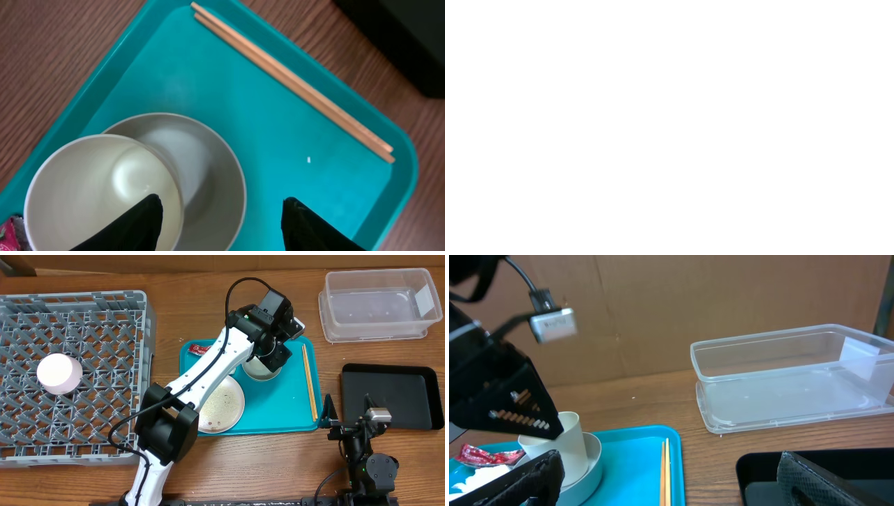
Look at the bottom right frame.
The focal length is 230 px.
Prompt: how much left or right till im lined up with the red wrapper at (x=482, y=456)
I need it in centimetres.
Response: About 31 centimeters left.

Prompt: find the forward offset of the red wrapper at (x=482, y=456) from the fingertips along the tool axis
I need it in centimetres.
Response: About 21 centimeters along the axis.

